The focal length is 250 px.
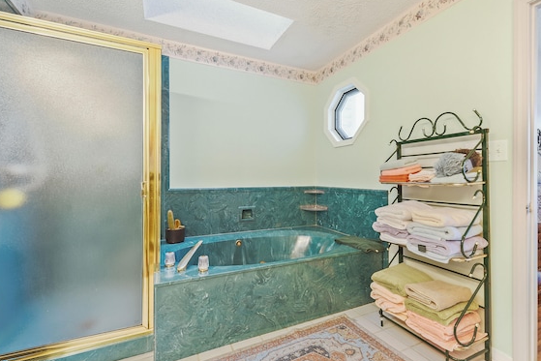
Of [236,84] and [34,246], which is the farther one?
[236,84]

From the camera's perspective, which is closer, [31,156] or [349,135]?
[31,156]

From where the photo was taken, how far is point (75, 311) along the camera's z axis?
1469 millimetres

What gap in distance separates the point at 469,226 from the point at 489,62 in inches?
40.2

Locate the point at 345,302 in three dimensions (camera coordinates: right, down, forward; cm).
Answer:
(63, 100, 202)

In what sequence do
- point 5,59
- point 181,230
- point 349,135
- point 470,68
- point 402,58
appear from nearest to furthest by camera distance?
point 5,59 → point 470,68 → point 402,58 → point 181,230 → point 349,135

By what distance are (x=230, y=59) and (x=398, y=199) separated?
7.41 feet

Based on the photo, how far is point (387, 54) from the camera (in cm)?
217

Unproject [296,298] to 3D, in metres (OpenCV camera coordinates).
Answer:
(0.20, 0.88, 1.84)

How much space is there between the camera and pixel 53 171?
1419 mm

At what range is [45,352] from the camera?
55.4 inches

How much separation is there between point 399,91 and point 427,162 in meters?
0.73

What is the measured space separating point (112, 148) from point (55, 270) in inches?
28.9

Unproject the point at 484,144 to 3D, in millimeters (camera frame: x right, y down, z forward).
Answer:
(1277, -214, 1411)

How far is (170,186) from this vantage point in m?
2.58

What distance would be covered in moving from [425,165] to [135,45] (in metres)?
2.02

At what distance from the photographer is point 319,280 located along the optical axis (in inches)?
75.7

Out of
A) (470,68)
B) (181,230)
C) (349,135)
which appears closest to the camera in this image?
(470,68)

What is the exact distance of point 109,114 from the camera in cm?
150

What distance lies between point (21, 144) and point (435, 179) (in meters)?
2.33

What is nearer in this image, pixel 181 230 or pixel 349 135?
pixel 181 230

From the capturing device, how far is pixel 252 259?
2.61 metres

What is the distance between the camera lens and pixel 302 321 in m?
1.86
